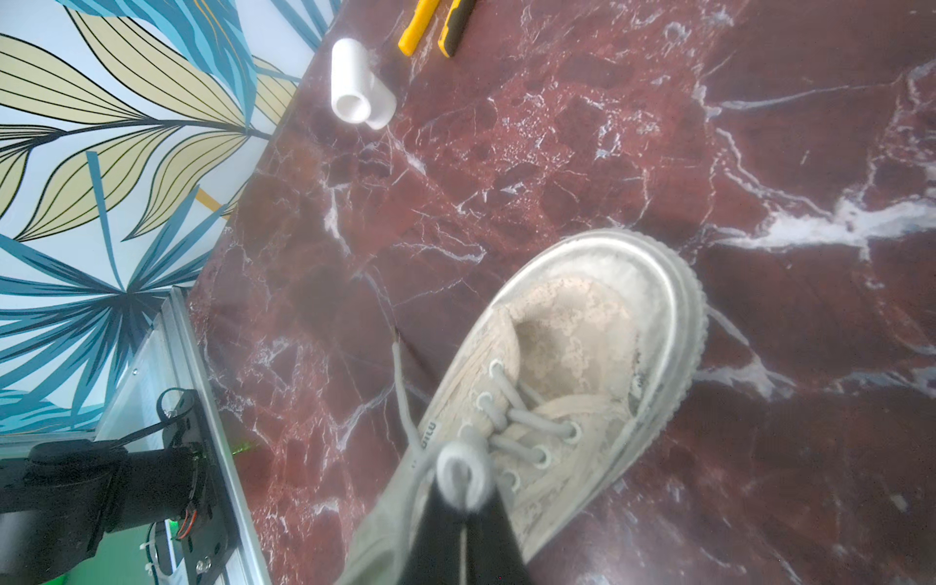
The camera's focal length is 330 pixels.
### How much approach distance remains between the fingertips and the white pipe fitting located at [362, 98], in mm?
265 millimeters more.

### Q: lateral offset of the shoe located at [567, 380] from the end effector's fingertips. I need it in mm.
That's 50 millimeters to the right.

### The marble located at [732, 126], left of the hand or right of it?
Pretty sure it's right.

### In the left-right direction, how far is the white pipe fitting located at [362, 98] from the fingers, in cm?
Estimate: 8.9 centimeters to the left.

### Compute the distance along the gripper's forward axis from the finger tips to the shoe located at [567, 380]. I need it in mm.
58 millimeters along the approach axis.

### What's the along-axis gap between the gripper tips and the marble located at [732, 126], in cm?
12.8 centimeters along the approach axis.

